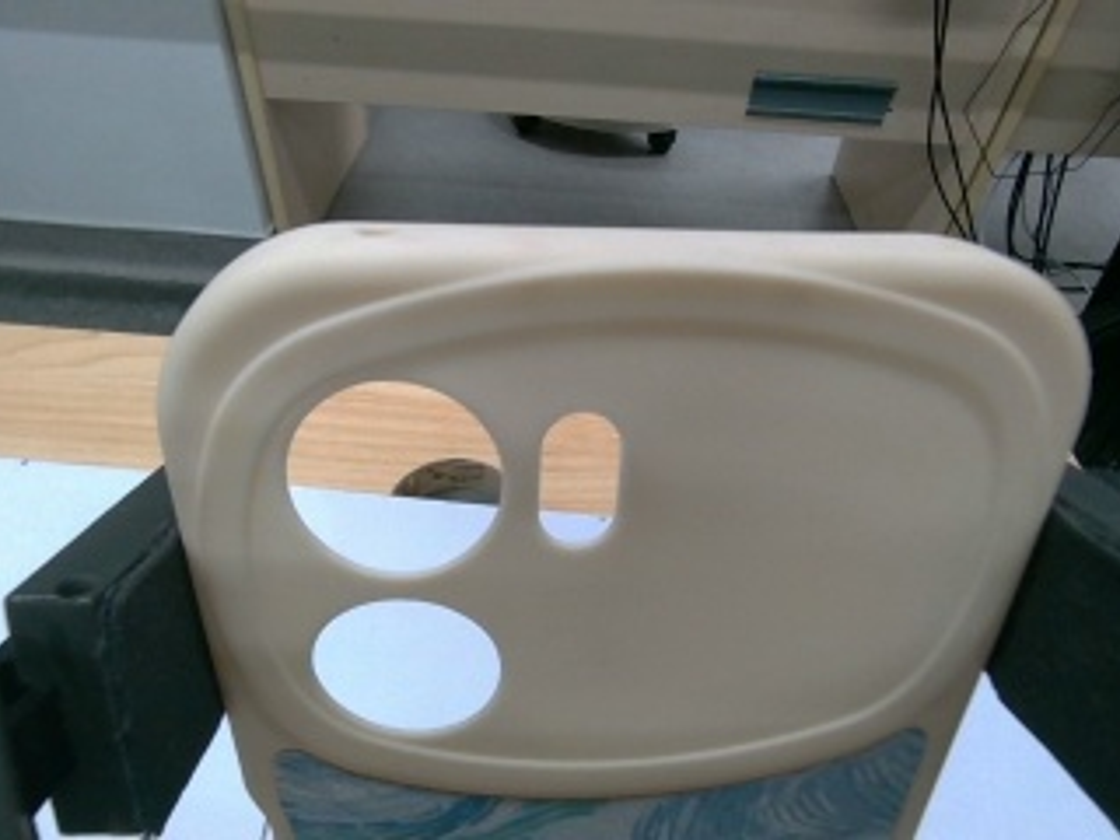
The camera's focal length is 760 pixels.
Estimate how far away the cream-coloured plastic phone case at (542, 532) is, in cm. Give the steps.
True size: about 8.0 cm
Opposite edges: (183, 532), (1034, 532)
Size in pixels = 1034 - 183 = 851 px
Depth = focal length * true size / size in pixels = 760 * 8.0 / 851 = 7.1 cm
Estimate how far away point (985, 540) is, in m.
0.07
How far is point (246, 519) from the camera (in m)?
0.07
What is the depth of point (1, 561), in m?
0.23
